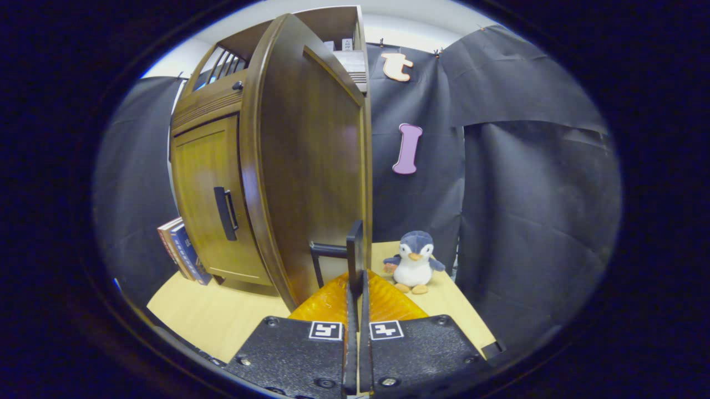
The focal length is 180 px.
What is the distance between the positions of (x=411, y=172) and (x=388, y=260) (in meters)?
0.562

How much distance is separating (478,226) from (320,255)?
0.921 meters

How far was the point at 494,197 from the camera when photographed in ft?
2.078

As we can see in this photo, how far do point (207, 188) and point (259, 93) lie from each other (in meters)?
0.417

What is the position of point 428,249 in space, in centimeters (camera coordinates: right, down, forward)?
(19.3, 13.7, 43.2)

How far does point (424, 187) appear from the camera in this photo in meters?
0.909

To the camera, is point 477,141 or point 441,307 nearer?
point 441,307

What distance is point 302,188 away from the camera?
0.406 ft

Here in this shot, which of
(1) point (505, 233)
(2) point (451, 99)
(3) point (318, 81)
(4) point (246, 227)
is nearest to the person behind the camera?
(3) point (318, 81)

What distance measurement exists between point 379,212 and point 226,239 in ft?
2.341

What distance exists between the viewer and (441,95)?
0.798 m

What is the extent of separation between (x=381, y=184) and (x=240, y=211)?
2.181 ft

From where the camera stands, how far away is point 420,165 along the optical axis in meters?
0.876

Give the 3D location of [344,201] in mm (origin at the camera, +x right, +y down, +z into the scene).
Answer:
(-15, -3, 222)

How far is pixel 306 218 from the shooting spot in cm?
13.2

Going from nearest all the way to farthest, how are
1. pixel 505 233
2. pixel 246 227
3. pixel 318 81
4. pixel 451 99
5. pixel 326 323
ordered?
pixel 326 323 → pixel 318 81 → pixel 246 227 → pixel 505 233 → pixel 451 99

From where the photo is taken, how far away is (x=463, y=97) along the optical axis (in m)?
0.661

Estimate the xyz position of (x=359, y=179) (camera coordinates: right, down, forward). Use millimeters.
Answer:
(6, -46, 295)

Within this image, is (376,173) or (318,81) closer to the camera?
(318,81)

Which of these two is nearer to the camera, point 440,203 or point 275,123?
point 275,123

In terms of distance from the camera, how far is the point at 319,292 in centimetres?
10.5

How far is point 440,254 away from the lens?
1024mm

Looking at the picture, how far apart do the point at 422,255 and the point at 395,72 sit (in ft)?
3.390
